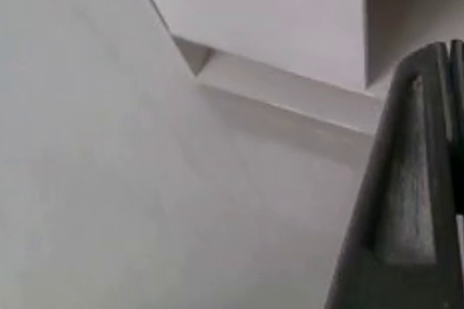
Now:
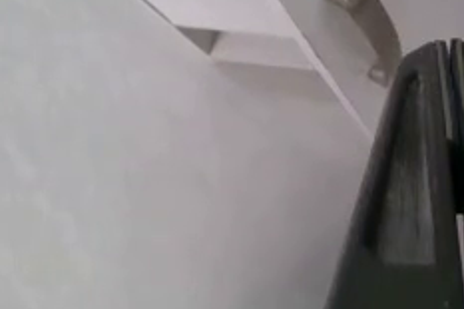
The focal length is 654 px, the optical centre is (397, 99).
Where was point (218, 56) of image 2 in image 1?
[204, 79]
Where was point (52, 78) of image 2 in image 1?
[8, 68]
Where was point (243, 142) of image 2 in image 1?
[211, 178]
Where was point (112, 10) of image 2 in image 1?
[94, 10]
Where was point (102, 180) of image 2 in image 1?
[39, 190]
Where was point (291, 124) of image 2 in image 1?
[268, 169]
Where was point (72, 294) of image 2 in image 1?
out of view
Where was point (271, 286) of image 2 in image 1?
out of view
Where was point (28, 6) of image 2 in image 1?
out of view
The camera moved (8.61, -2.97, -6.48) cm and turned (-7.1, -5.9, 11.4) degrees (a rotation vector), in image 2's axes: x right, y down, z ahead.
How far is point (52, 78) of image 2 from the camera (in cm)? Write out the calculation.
Same point in image 1: (8, 68)
Lens distortion: small
Corrected for the turn = (8, 68) rotated by (7.1, 5.9, -11.4) degrees = (85, 58)
Shift in x = 85 - 52 = 33 px
Pixels from centre = 85 - 397 = -312 px
Depth = (focal length × move right - pixels from centre × move ahead) / shift = (654 × 8.61 - (-312) × (-6.48)) / 33 = (5630.94 - 2021.76) / 33 = 3609.18 / 33 = 109.4 cm
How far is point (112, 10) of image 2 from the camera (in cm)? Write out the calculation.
Same point in image 1: (94, 10)
Lens distortion: small
Corrected for the turn = (94, 10) rotated by (7.1, 5.9, -11.4) degrees = (148, -14)
Shift in x = 148 - 112 = 36 px
Pixels from centre = 148 - 397 = -249 px
Depth = (focal length × move right - pixels from centre × move ahead) / shift = (654 × 8.61 - (-249) × (-6.48)) / 36 = (5630.94 - 1613.52) / 36 = 4017.42 / 36 = 111.6 cm
